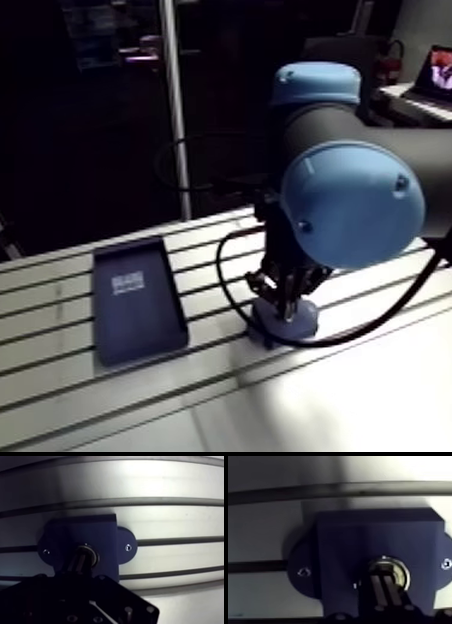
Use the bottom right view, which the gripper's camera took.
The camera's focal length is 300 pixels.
Work out how far the bearing at [399, 571] is from the camera's viewpoint. (Unit: centimeters) Answer: Somewhere near 17.4 cm.
Please determine how far apart the dark blue housing at [345, 546] and the bearing at [399, 571] are. (Unit: centimeters) Answer: Just about 3.5 cm.
How far away does the dark blue housing at [345, 546] sit from the point where this was shot in centimeters? Answer: The dark blue housing at [345, 546] sits about 17.1 cm away.
From the camera, how far is the spot at [358, 547] in centimeters? Answer: It's roughly 17.2 cm from the lens.
Under 27 cm from the camera, the spot at [381, 546]? True or false? Answer: True.
Tell me the distance between the spot at [358, 589] and the spot at [381, 546]. (Unit: centimeters) Answer: approx 2.8 cm
